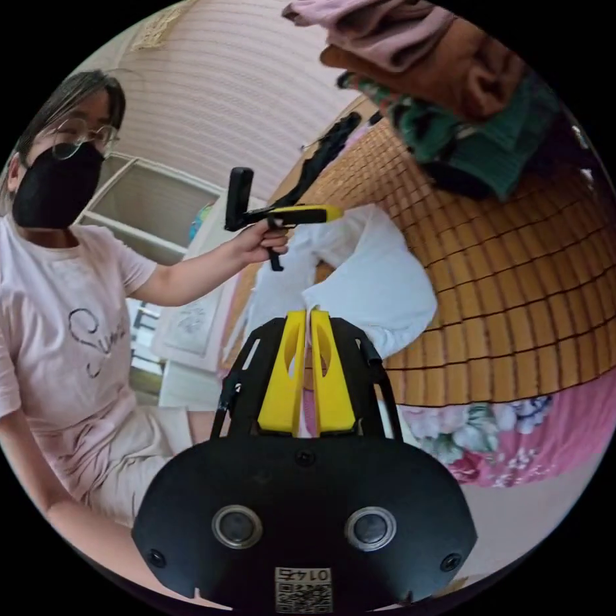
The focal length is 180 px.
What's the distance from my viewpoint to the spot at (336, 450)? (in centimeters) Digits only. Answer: 4.4
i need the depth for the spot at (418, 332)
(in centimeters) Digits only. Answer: 17.8
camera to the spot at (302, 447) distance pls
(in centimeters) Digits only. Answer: 4.5
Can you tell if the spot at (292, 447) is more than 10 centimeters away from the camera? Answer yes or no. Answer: no
